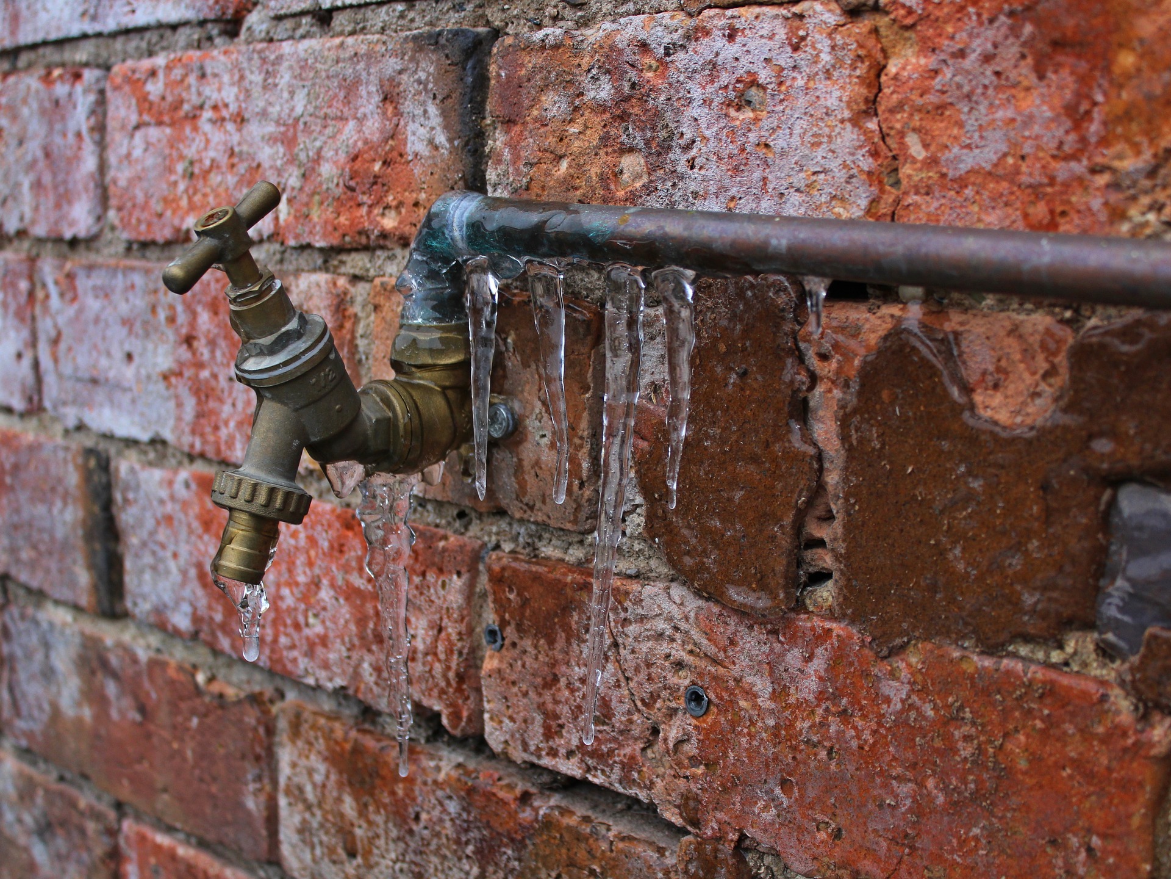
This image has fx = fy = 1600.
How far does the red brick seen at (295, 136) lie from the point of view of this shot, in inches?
It's roughly 28.3 in from the lens.

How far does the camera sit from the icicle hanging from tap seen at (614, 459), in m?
I'd say 0.593 m.

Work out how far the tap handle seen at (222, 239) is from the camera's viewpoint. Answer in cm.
Somewhere near 56.3 cm.

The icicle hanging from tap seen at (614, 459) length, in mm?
Probably 176 mm.

